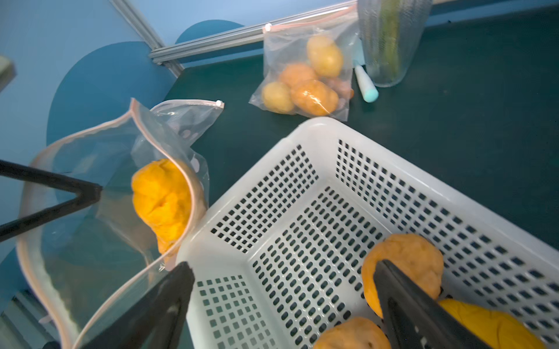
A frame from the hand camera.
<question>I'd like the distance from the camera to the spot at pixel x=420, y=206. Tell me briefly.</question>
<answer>Approximately 20.3 cm.</answer>
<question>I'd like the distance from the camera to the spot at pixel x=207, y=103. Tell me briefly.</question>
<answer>Approximately 54.7 cm.</answer>
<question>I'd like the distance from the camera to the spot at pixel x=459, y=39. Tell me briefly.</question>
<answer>Approximately 39.3 cm.</answer>
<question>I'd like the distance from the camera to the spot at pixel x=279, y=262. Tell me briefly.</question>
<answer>Approximately 29.4 cm.</answer>
